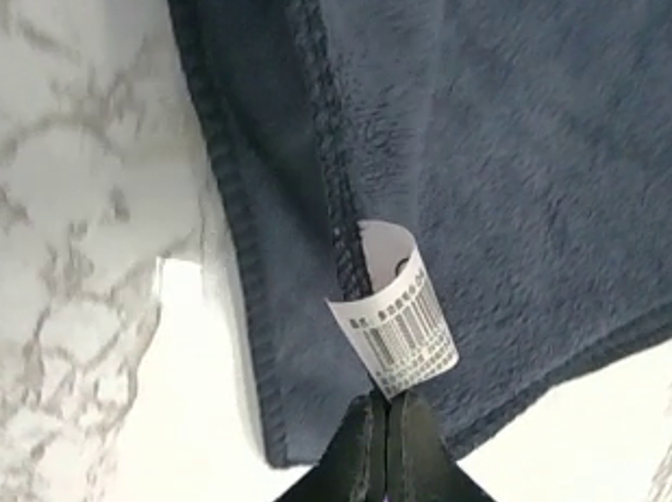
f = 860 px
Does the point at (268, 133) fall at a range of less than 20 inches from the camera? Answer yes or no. Yes
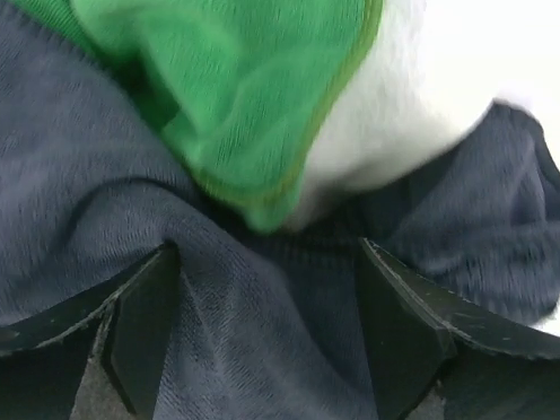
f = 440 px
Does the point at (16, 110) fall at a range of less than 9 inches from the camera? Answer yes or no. Yes
